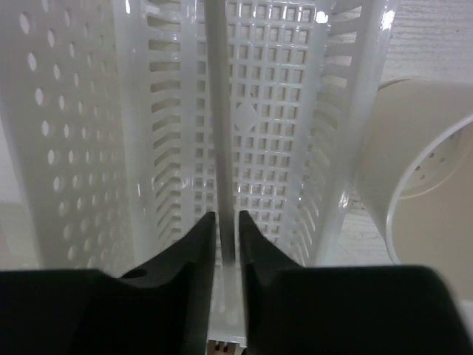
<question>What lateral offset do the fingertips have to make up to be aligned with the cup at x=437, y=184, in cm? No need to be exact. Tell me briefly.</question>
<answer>Approximately 12 centimeters to the right.</answer>
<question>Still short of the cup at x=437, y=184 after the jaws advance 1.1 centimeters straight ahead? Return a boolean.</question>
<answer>True</answer>
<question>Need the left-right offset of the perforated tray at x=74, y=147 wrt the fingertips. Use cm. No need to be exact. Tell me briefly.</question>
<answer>Roughly 5 centimeters to the left for the perforated tray at x=74, y=147.</answer>
